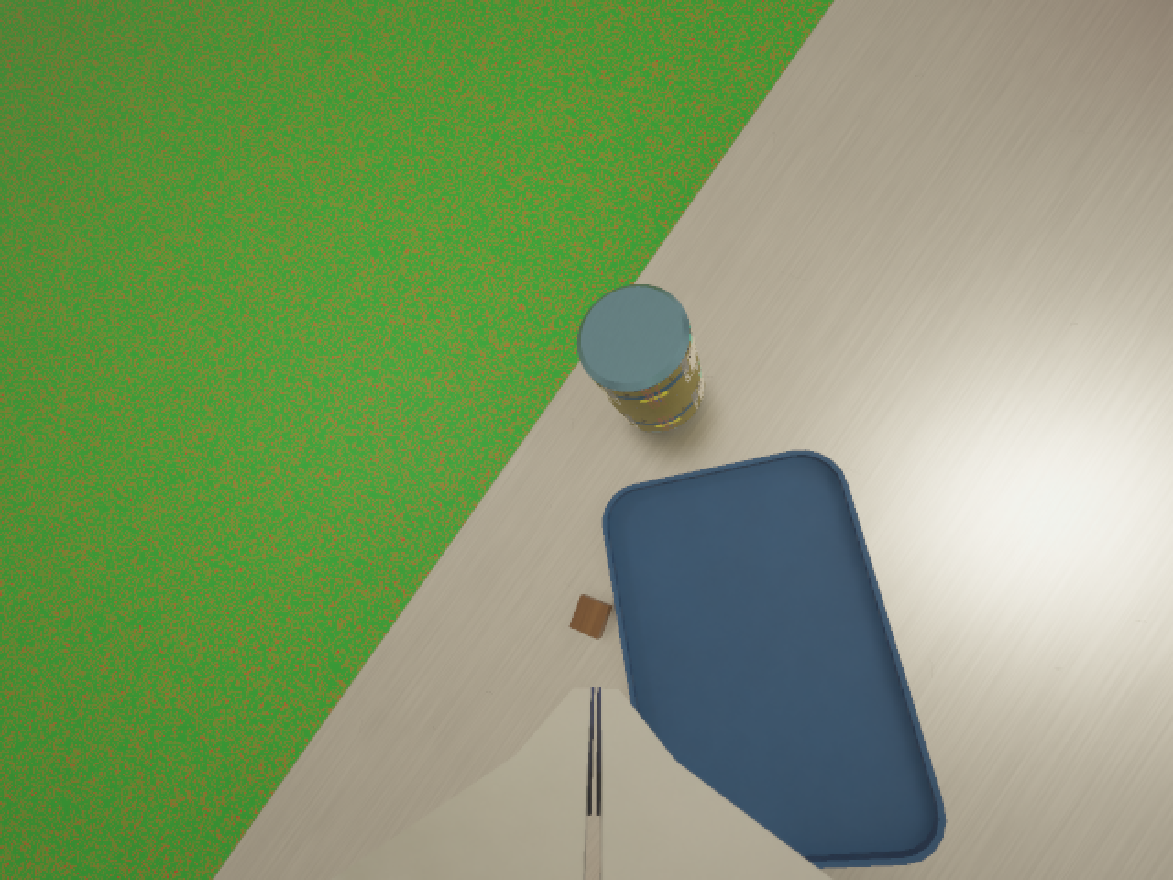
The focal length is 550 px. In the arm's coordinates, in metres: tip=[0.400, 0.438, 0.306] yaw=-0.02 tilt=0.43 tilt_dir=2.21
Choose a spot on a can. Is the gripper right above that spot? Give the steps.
Can: pixel (642, 356)
Where the gripper would land: (709, 616)
Offset right in the picture: about -0.029 m
Offset up in the picture: about 0.159 m
Picture right, in the arm's axes = (cos(yaw), sin(yaw)) = (cos(-0.02), sin(-0.02)) = (1.000, -0.020)
Picture up, in the arm's axes = (-sin(yaw), cos(yaw)) = (0.020, 1.000)
Move = offset right * picture right + offset up * picture up = -0.029 * (1.000, -0.020) + 0.159 * (0.020, 1.000) = (-0.026, 0.160) m
New position = tip + move = (0.400, 0.438) + (-0.026, 0.160) = (0.374, 0.598) m
Length of the move = sqrt((-0.026)^2 + 0.160^2) = 0.162 m
Lined up (within 0.02 m)? 0.162 >= 0.02, so no
